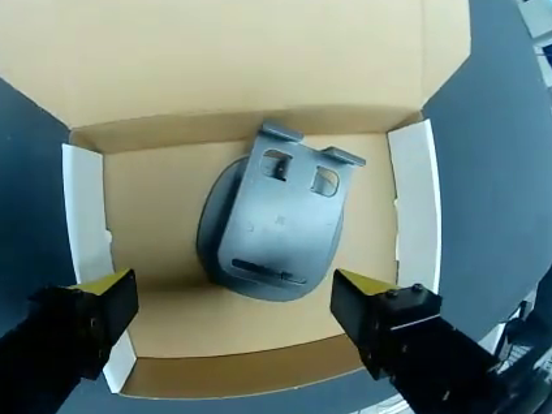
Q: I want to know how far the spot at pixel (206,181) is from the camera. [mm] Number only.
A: 157
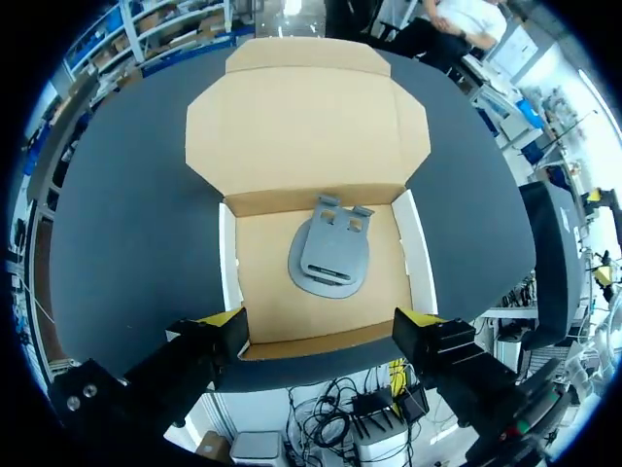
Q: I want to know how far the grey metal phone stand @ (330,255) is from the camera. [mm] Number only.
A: 206
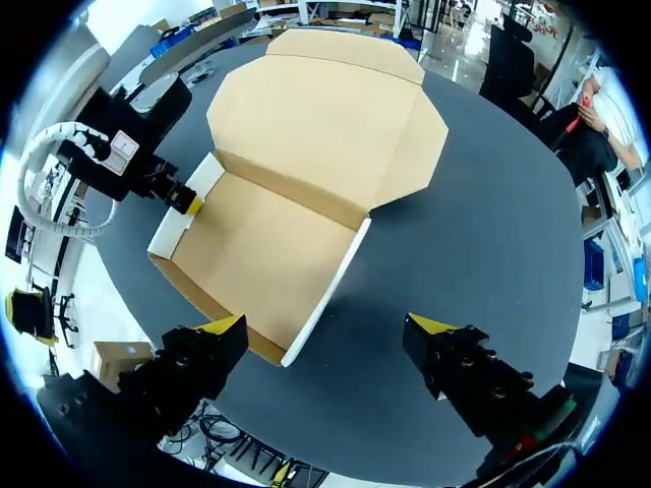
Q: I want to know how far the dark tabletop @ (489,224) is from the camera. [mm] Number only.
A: 209
